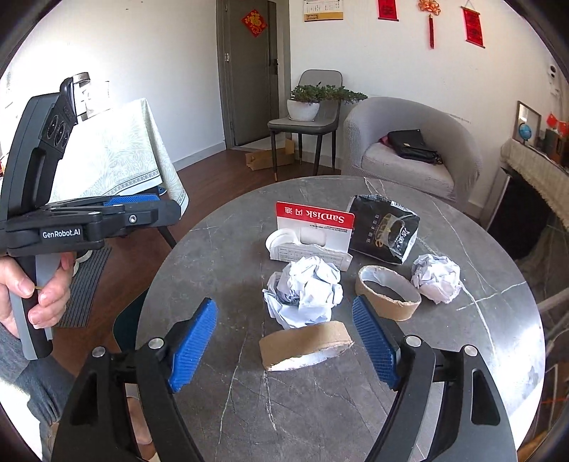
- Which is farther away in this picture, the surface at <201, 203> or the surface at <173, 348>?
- the surface at <201, 203>
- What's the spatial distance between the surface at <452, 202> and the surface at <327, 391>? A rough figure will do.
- 106 cm
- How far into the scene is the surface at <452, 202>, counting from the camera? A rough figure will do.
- 80 cm
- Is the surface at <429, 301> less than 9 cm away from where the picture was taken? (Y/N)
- N
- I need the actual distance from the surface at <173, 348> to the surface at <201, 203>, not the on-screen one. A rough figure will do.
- 140 cm
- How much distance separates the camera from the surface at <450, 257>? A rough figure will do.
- 21 cm
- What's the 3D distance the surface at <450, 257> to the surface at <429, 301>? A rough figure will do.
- 9 cm
